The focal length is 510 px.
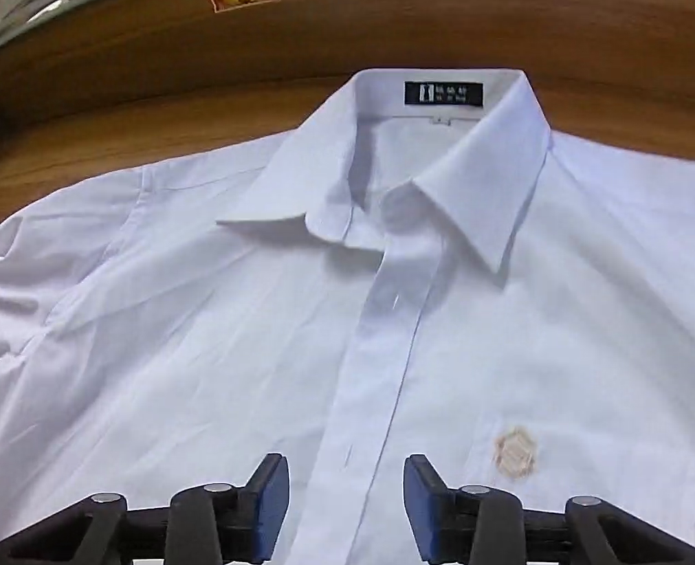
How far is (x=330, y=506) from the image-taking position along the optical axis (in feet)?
0.737

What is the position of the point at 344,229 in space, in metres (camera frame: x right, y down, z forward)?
(-0.002, -0.031, 0.300)

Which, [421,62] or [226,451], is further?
[421,62]

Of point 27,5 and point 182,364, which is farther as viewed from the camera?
point 27,5

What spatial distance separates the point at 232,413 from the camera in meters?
0.266

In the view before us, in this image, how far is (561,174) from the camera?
281 mm

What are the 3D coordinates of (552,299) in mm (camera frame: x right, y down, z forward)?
(105, 7, 250)

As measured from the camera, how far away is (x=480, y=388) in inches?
9.34

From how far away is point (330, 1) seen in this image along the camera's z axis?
36.3 centimetres

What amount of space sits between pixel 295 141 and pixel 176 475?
0.228 meters

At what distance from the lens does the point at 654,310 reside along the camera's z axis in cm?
22.4

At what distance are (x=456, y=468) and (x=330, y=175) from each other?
0.619ft

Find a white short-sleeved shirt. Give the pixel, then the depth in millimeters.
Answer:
[429, 310], 266 millimeters

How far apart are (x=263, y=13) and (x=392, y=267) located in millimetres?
267

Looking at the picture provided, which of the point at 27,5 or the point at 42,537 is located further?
the point at 27,5

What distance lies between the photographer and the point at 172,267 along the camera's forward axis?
0.328 m

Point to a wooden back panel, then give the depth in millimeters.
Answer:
(566, 7), 299 millimeters

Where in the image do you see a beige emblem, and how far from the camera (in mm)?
(515, 451), 216 mm

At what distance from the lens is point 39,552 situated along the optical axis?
2.52 inches

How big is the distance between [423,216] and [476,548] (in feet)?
0.719
